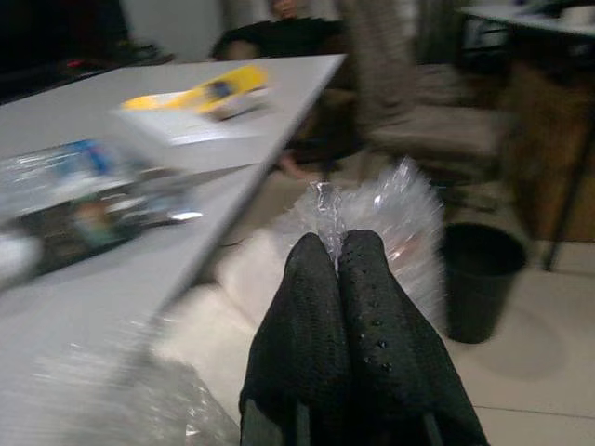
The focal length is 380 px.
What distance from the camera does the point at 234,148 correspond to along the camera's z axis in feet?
1.357

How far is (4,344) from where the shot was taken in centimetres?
22.9

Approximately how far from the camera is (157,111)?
485 millimetres

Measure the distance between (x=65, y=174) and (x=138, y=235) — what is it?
0.105 meters

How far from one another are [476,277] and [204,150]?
720 millimetres

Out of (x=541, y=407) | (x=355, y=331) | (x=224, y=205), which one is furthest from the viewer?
(x=541, y=407)

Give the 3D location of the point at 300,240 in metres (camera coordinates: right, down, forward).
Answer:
(0.000, 0.004, 0.090)

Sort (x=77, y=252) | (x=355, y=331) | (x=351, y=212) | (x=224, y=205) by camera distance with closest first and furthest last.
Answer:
(x=355, y=331) → (x=351, y=212) → (x=77, y=252) → (x=224, y=205)

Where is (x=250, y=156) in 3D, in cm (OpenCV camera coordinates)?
(-5.7, -7.6, 42.5)

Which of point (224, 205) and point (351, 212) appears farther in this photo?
point (224, 205)

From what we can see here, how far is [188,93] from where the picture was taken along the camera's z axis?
0.520m

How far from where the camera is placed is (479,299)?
0.899m

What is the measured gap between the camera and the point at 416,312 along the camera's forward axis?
0.066 meters

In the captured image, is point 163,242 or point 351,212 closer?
point 351,212

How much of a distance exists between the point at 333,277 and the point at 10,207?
346 mm

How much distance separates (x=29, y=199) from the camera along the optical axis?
1.057 feet

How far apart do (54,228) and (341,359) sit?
0.939 ft

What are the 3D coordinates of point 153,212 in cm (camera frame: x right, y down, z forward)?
(-11.9, -0.9, 30.5)

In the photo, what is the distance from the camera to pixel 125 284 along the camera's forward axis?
0.883 ft

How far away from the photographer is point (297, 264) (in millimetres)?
75

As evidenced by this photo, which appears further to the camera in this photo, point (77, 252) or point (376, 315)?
point (77, 252)

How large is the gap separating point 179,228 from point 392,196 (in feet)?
0.801

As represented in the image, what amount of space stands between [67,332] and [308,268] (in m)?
0.226
